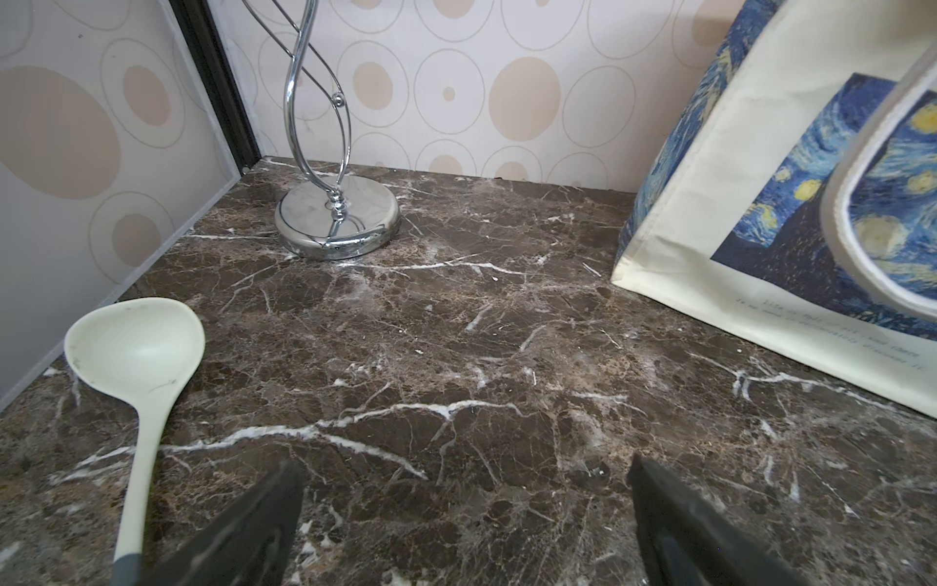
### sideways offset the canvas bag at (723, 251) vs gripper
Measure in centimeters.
right 22.9 centimeters

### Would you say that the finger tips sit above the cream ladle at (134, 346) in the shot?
no

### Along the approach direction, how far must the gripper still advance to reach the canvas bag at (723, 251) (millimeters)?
211 millimeters

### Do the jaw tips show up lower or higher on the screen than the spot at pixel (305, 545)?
higher

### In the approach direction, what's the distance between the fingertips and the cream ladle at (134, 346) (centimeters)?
13.3 centimeters

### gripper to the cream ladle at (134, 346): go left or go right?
left

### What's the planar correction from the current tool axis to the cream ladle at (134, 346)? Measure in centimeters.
left 23.9 centimeters; down 5.2 centimeters

